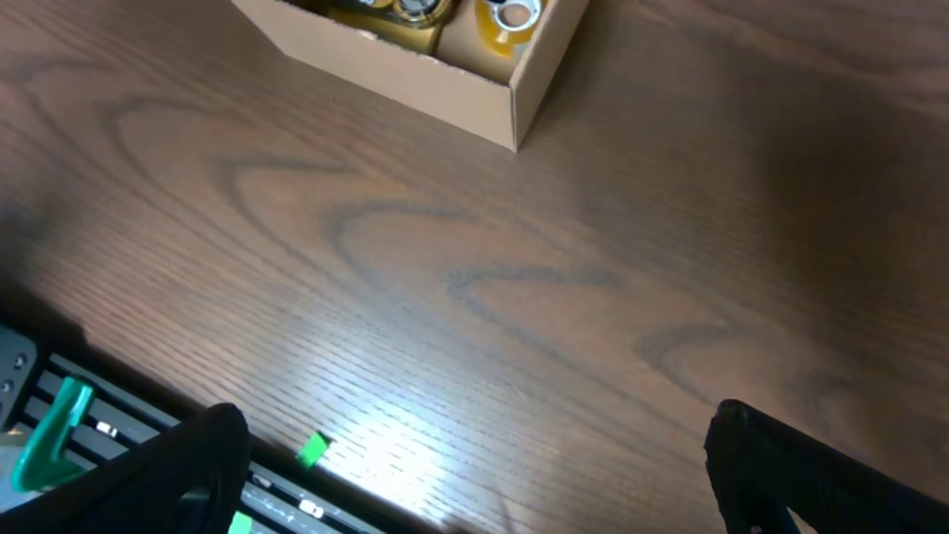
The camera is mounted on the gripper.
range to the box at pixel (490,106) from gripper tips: 21.4 cm
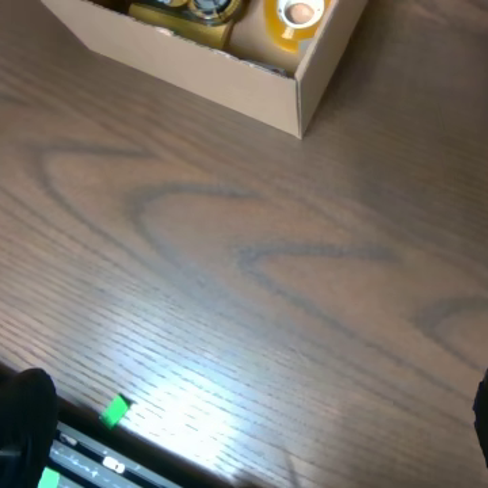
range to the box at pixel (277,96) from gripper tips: 21.4 cm
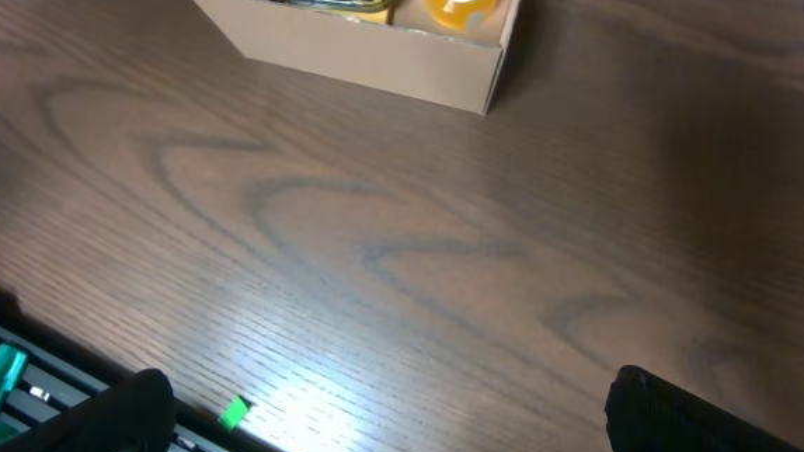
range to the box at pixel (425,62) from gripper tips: 22.8 cm
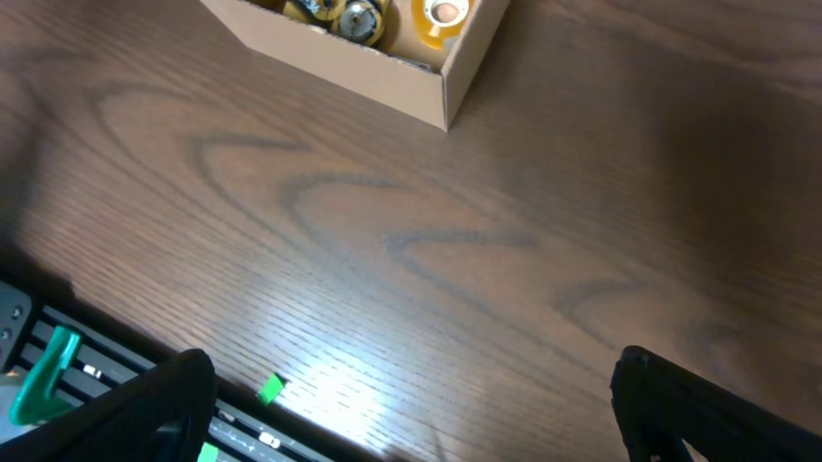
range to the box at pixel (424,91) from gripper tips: 21.4 cm
